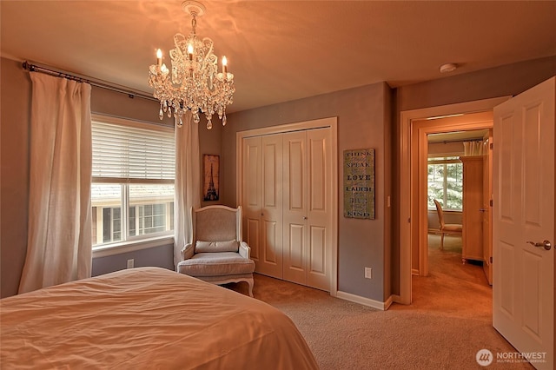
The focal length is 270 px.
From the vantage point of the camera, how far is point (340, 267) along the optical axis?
130 inches

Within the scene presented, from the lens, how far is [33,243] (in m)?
2.47

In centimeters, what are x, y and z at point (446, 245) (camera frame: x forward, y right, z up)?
(616, 377, -135)

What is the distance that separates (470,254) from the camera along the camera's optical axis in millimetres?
4629

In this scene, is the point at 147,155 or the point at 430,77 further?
the point at 147,155

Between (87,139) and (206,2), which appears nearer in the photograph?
(206,2)

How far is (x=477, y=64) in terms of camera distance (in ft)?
8.39

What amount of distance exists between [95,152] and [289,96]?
2.37 metres

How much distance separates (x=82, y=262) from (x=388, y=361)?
9.58ft

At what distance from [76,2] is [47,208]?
1.83 metres

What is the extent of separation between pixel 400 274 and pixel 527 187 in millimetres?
1498

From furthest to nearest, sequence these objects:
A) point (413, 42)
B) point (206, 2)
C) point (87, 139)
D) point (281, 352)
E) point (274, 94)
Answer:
1. point (274, 94)
2. point (87, 139)
3. point (413, 42)
4. point (206, 2)
5. point (281, 352)

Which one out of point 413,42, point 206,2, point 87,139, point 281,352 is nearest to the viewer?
point 281,352

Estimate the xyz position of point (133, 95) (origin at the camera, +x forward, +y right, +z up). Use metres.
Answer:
(3.28, -1.73, 1.07)

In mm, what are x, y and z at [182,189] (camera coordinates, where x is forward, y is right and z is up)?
(3711, -1285, -65)

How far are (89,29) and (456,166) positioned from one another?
8.28m

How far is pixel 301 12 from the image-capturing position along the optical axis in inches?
70.8

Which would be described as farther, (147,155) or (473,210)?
(473,210)

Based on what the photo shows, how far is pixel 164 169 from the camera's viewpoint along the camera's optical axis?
146 inches

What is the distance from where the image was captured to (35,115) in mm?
2500

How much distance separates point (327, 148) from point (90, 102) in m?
2.69

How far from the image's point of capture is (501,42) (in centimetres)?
215

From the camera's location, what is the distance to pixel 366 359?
2.10 m
